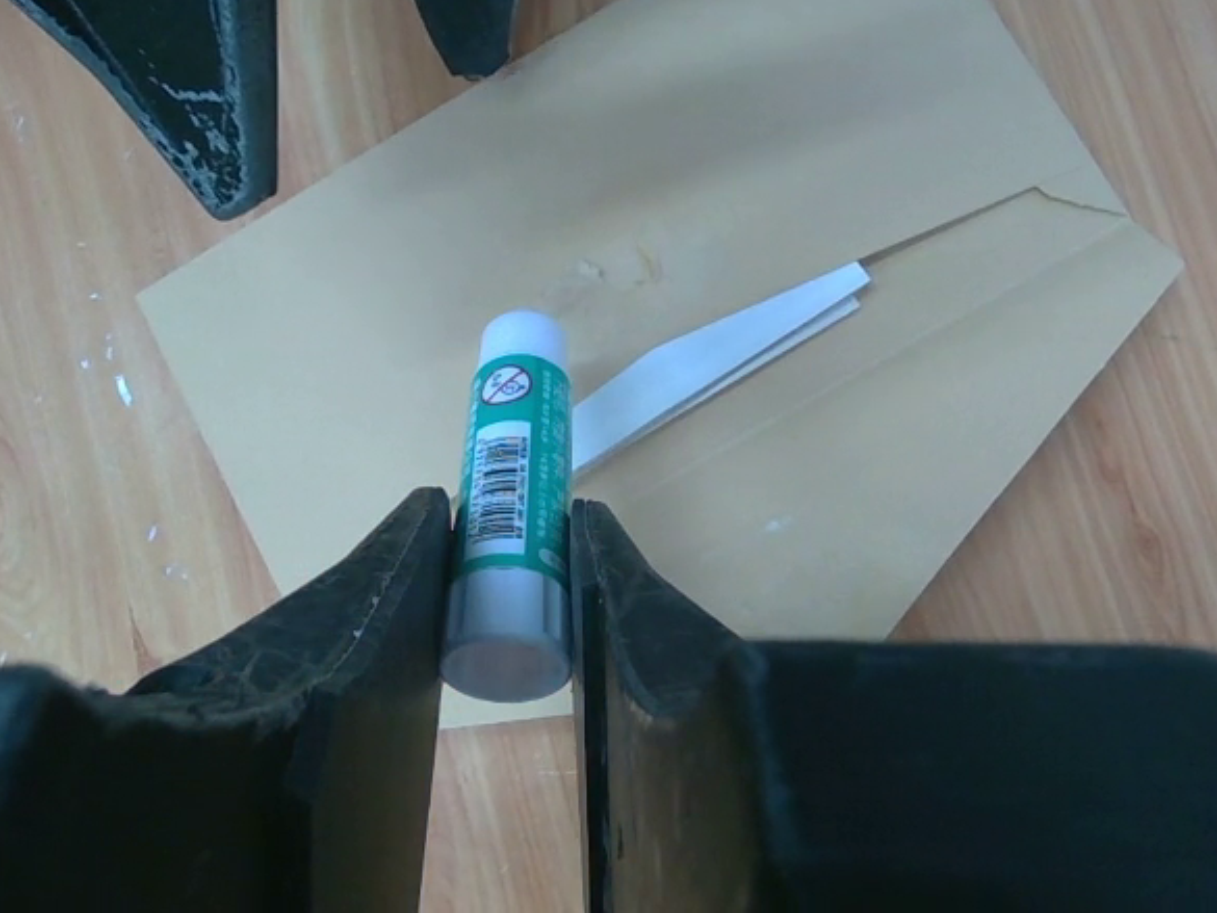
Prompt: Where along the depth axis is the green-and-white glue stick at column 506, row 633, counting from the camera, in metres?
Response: about 0.123 metres

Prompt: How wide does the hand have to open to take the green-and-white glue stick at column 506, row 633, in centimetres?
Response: about 1.7 centimetres

